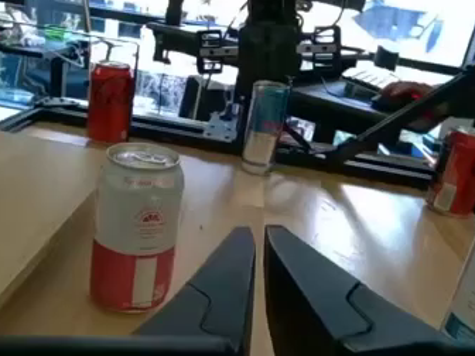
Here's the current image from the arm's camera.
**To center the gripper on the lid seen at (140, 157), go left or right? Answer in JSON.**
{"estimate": "left"}

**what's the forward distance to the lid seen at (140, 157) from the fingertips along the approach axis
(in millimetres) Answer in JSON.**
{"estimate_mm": 208}

